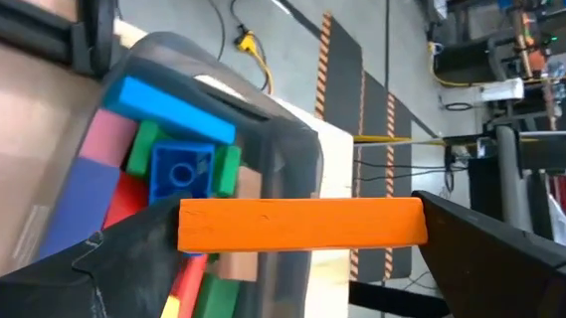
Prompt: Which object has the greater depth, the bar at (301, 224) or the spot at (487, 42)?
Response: the spot at (487, 42)

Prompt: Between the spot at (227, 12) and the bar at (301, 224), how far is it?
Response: 147.9 centimeters

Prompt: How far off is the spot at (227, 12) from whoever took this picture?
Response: 139.1 centimeters

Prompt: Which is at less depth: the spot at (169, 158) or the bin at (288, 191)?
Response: the spot at (169, 158)

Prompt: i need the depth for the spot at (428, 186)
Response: 322.4 centimeters

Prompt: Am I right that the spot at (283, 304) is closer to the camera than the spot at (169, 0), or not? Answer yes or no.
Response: yes

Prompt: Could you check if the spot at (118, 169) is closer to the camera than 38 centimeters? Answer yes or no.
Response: yes

